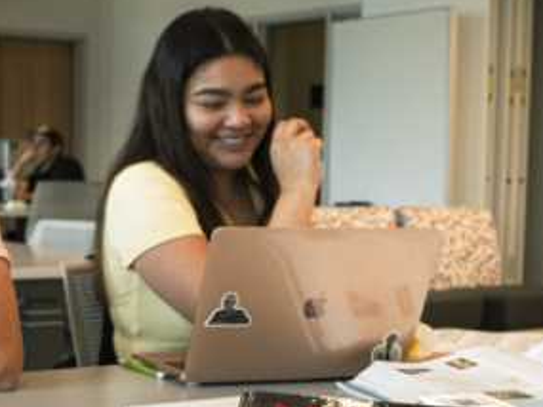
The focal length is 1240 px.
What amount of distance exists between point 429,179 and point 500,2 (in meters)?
0.92

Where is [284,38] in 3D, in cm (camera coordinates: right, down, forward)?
(8, -117, 898)

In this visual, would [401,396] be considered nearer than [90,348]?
Yes

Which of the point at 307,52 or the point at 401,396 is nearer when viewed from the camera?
the point at 401,396

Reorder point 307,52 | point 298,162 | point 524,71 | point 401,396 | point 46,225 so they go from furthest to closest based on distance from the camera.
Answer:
1. point 307,52
2. point 524,71
3. point 46,225
4. point 298,162
5. point 401,396

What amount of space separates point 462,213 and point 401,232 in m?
3.52

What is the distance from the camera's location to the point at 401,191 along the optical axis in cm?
658

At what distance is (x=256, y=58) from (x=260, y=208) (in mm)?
314

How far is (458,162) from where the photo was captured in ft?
20.7

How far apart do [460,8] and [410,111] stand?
576 mm

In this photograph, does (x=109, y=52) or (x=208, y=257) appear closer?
(x=208, y=257)

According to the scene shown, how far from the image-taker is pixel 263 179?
8.05 feet

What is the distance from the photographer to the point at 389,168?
666 cm

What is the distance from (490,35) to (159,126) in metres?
4.11

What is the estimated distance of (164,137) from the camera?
228 cm

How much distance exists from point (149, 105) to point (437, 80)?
4144mm

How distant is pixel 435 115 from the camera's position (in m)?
6.34

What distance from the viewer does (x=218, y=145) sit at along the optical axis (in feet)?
7.49

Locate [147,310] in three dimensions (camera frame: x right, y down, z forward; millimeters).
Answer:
(-217, 188, 2154)

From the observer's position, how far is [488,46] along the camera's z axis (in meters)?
6.14

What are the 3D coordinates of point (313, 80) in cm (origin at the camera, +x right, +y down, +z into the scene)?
(29, -86, 887)

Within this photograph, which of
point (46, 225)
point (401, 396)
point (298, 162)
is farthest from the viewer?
point (46, 225)

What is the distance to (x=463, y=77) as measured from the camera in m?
6.28
